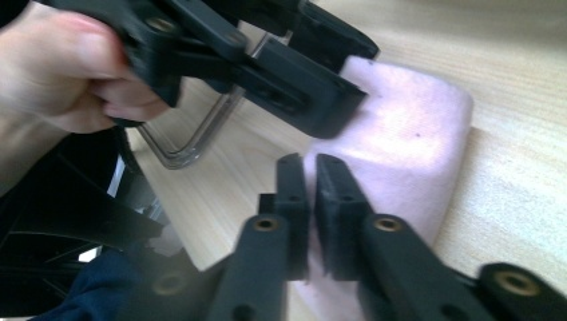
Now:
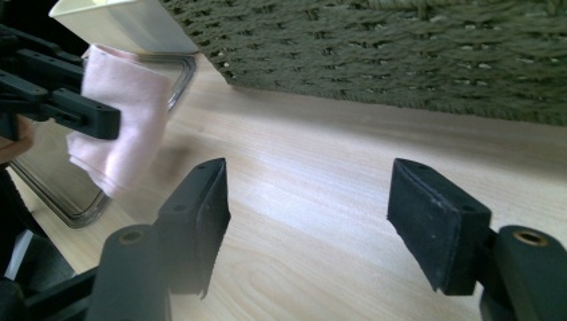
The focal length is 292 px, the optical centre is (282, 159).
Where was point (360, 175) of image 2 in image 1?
out of view
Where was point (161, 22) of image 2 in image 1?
out of view
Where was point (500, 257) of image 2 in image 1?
on the gripper
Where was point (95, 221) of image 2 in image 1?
[192, 164]
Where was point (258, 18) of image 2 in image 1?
out of view
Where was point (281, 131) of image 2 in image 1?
[519, 66]
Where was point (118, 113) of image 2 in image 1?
moved
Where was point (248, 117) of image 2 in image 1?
[435, 36]
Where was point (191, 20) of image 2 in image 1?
out of view
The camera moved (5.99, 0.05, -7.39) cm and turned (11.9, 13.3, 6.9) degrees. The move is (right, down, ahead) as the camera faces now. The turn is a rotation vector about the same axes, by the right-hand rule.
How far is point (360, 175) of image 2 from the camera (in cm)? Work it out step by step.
Match in image 1: out of view, so can't triangulate
Estimated depth ≈ 16.5 cm
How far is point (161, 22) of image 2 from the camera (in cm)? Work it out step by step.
Match in image 1: out of view, so can't triangulate
Estimated depth ≈ 28.3 cm
